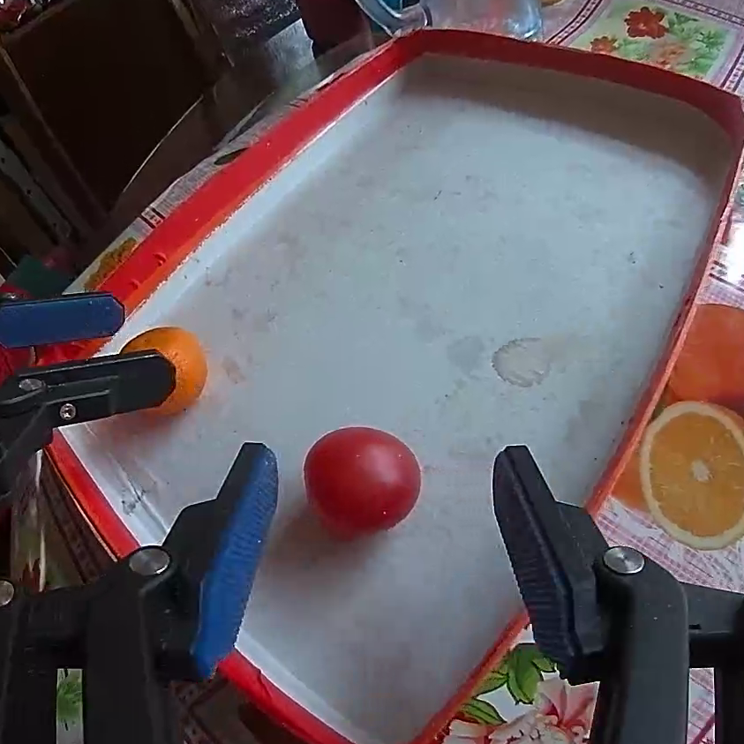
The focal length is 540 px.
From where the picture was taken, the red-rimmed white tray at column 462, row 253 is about 21.9 cm away.
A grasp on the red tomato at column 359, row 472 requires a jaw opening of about 3.2 cm.
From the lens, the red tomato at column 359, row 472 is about 14.1 cm away.
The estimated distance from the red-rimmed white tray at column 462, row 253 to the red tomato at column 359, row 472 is 11.0 cm.
